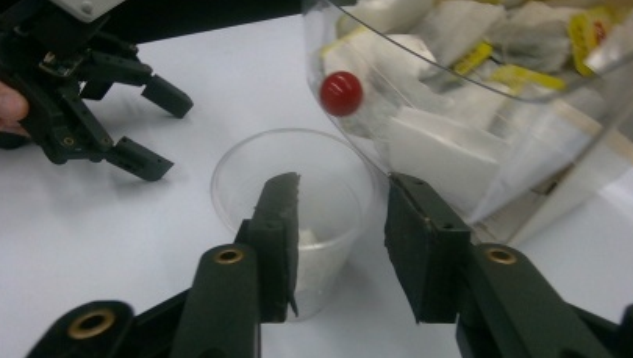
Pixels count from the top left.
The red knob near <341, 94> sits 13 centimetres from the camera.
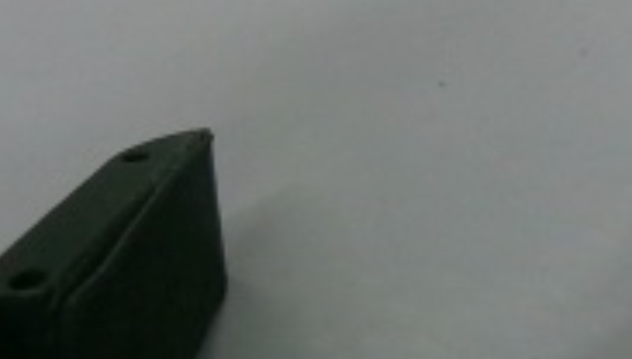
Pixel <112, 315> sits 7 centimetres from the camera.
